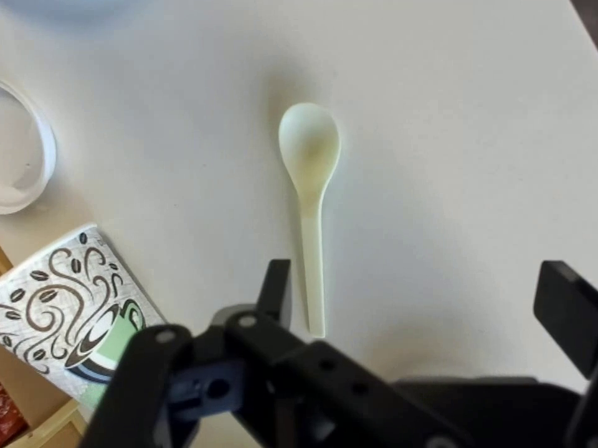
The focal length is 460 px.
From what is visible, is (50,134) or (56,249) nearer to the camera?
(56,249)

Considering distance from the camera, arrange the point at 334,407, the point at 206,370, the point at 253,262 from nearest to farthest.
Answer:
the point at 334,407, the point at 206,370, the point at 253,262

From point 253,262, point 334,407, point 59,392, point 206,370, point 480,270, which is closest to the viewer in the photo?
point 334,407

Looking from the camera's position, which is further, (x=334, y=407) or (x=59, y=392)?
(x=59, y=392)

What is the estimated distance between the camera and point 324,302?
11.54 inches

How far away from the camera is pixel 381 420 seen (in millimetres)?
74

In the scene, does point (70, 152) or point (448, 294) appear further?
point (70, 152)

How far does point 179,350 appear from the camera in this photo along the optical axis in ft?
0.34

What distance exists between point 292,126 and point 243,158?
0.04 metres

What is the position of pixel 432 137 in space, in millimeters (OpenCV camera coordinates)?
(73, -47, 246)

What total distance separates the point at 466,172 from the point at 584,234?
0.231 feet

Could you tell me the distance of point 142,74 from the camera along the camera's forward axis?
0.29 m

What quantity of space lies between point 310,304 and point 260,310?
0.17 metres

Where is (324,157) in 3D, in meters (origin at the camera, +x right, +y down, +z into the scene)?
(0.015, -0.038, 0.262)

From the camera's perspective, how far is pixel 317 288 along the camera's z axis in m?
0.29

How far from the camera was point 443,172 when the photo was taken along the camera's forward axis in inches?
9.80

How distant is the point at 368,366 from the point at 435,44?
0.20 m

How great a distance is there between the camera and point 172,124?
0.950 ft

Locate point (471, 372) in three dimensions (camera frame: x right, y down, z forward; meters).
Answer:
(0.107, 0.092, 0.276)

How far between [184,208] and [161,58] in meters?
0.09

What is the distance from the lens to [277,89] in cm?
26.4

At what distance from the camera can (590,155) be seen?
0.23 m

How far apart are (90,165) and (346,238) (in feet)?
0.59
